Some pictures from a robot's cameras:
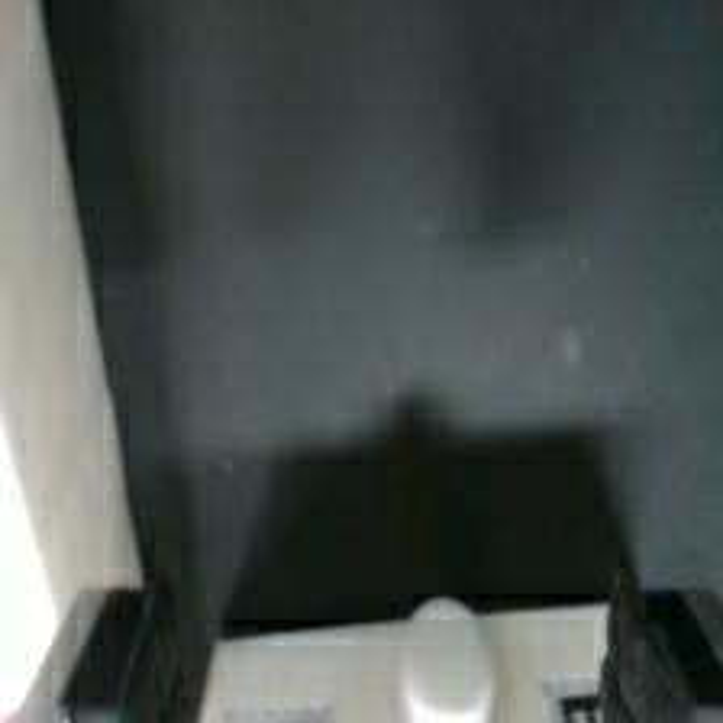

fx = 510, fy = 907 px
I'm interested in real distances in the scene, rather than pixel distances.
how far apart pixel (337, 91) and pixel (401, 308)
2.9 cm
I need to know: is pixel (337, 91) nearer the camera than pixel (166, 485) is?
Yes
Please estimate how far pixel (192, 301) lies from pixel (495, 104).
6.5 cm
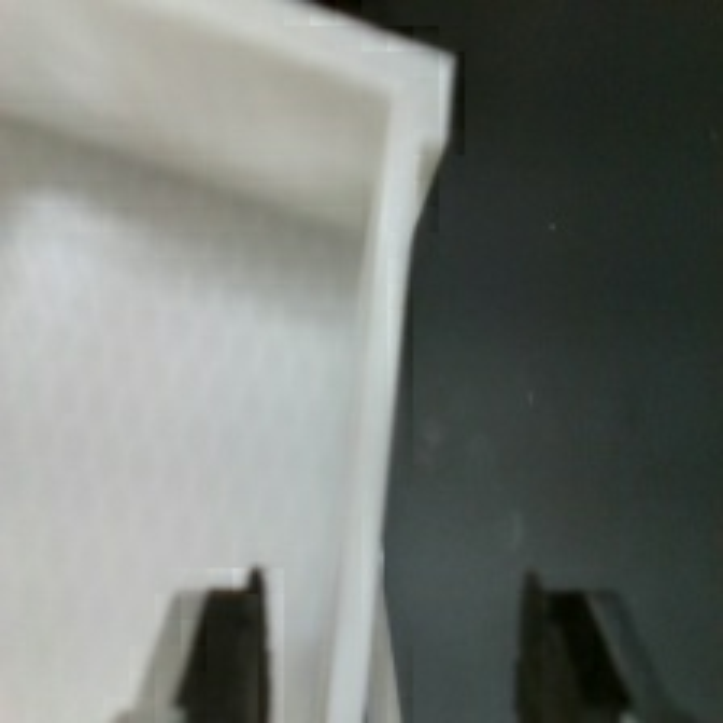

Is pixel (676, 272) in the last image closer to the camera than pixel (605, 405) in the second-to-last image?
No
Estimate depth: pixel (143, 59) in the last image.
12.1 cm
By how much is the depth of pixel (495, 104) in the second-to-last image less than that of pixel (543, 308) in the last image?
4.7 cm
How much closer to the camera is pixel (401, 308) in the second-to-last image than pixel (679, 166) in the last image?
3.2 cm
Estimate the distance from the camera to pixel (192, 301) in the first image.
10.7 cm
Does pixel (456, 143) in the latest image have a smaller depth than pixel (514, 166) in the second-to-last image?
No
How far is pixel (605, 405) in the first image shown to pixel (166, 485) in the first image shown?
10.2 cm
